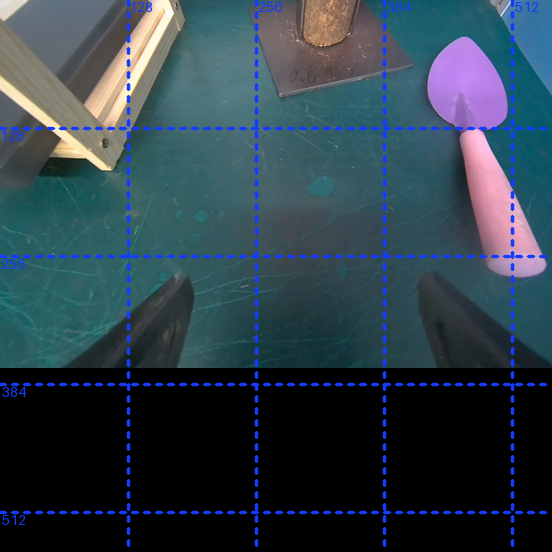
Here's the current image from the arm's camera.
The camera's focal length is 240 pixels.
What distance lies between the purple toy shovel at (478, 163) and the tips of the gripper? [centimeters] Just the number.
16.2
